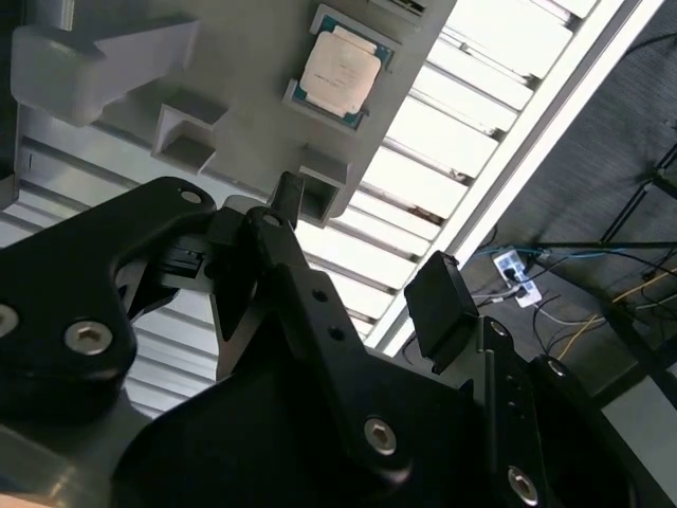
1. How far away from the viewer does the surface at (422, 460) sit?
I'd say 6.9 cm.
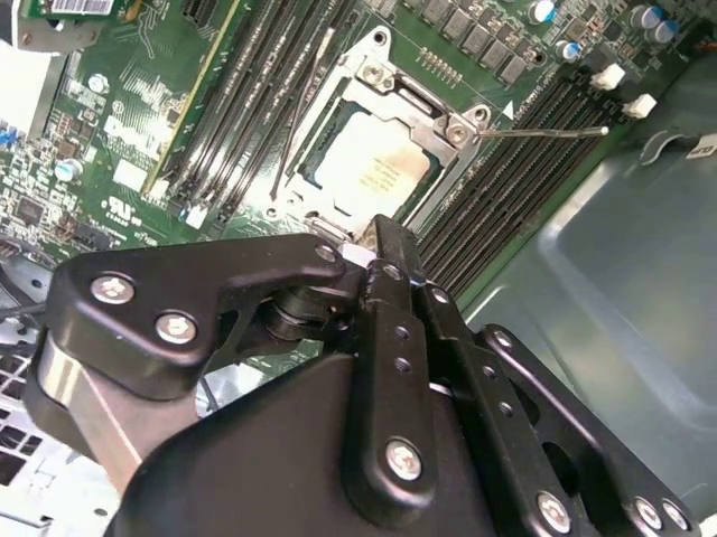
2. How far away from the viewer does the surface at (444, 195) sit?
I'd say 22.2 cm.
